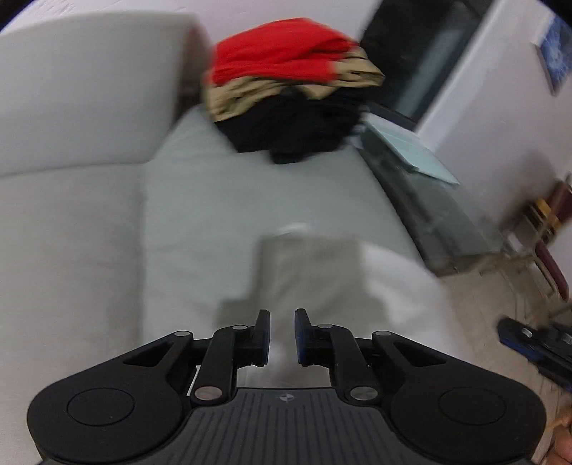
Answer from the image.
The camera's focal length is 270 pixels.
> Which object, point (x=490, y=352) or point (x=132, y=281), has more distance to the camera? Reply in plain English.
Of the pair point (x=490, y=352) and point (x=132, y=281), the one farther out is point (x=490, y=352).
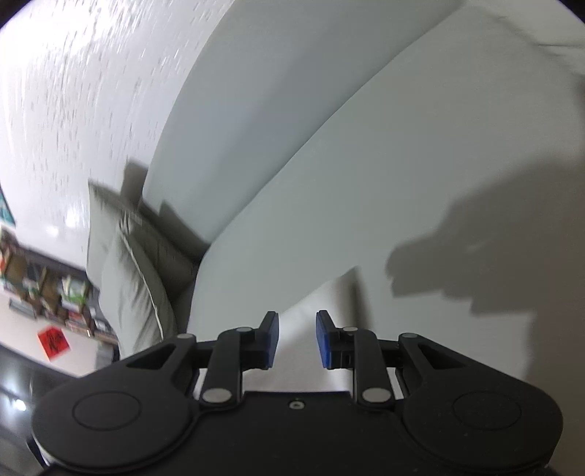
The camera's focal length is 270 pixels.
> Which object, point (x=357, y=124) or point (x=312, y=336), has more distance to the camera? Reply in plain English.
Of the pair point (x=357, y=124) and point (x=312, y=336), the one farther out is point (x=357, y=124).
